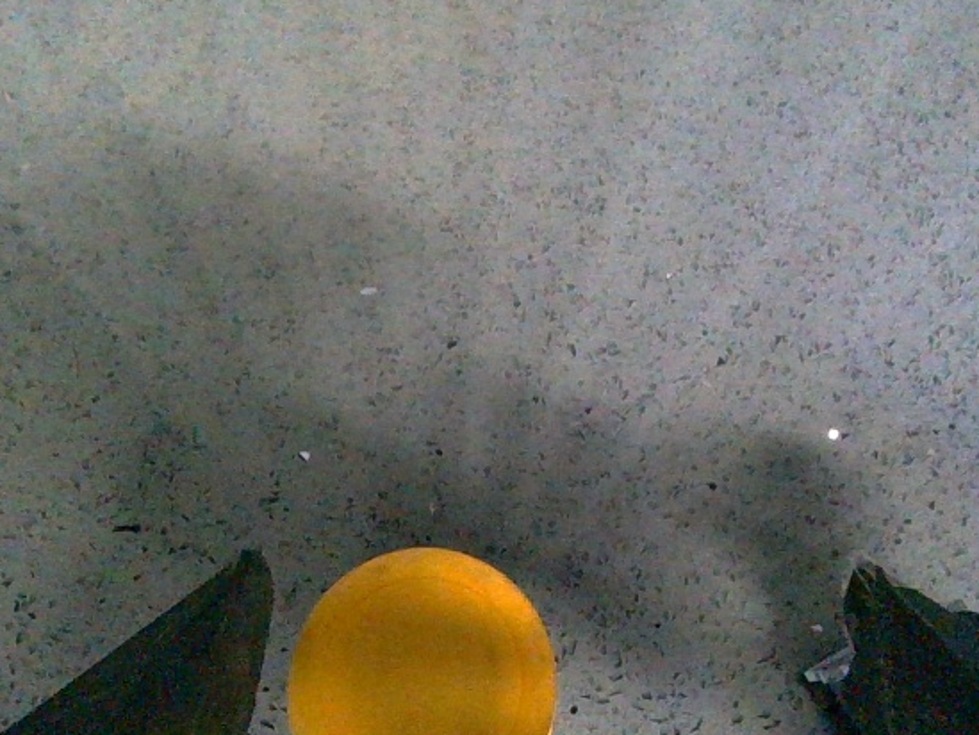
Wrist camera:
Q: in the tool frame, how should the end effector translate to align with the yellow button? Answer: 1.8 centimeters left / 0.7 centimeters down
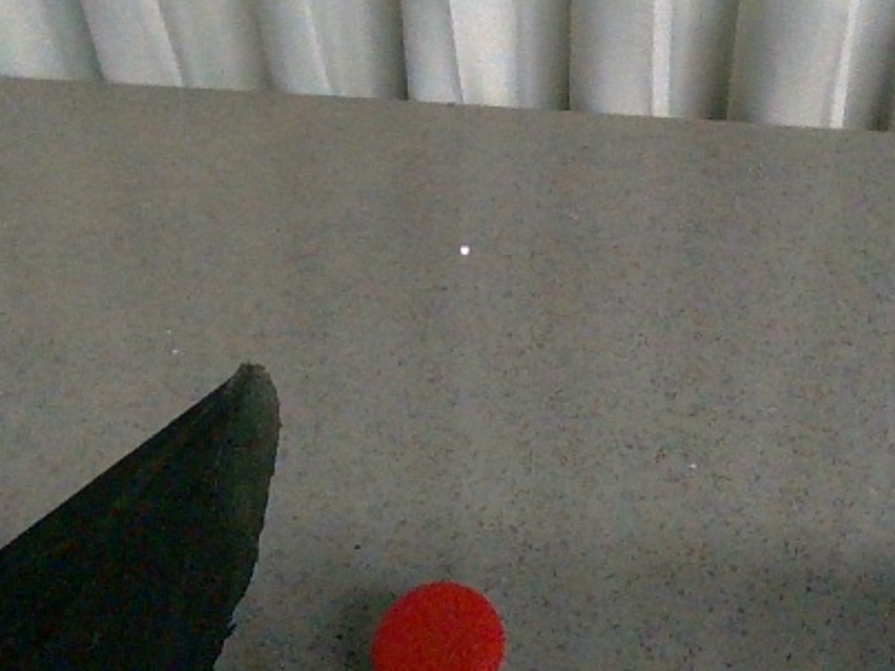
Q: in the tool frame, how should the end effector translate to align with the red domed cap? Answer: 4.1 centimeters left / 16.3 centimeters down
